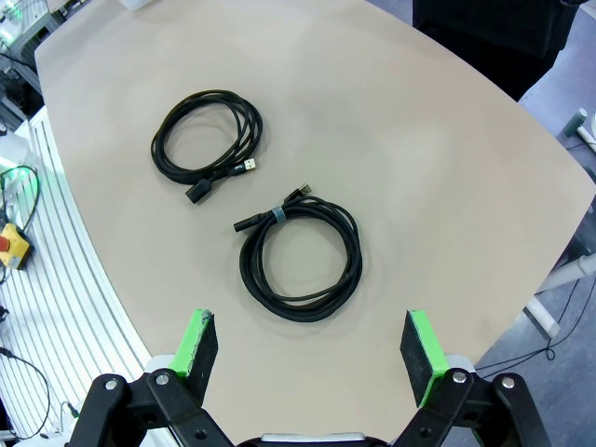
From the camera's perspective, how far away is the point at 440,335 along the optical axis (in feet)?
1.06

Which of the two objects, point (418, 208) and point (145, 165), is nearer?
point (418, 208)

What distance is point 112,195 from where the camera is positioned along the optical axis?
433 millimetres

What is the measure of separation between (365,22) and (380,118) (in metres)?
0.21

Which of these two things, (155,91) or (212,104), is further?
(155,91)

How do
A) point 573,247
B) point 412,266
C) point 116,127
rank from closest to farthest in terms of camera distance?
point 412,266 < point 116,127 < point 573,247

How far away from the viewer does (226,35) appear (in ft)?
1.67

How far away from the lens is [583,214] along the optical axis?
337 mm

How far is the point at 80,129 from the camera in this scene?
1.609ft

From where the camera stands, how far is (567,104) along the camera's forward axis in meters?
1.36

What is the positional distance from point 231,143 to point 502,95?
400 millimetres

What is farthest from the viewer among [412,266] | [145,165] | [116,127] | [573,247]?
[573,247]

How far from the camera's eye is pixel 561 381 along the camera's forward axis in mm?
968

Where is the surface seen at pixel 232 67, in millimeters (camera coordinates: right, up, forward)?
(-104, 254, 478)

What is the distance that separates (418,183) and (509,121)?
0.18m

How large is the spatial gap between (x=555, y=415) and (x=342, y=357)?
132.9 centimetres

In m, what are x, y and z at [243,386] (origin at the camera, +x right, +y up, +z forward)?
(-0.059, -0.168, 0.331)

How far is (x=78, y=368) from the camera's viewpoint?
1.659ft

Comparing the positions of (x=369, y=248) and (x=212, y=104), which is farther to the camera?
(x=212, y=104)

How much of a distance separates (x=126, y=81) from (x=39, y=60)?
445 millimetres

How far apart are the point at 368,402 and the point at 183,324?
0.22 meters

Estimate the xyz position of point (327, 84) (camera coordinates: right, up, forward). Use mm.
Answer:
(40, 205, 442)

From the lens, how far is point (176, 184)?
0.42 metres
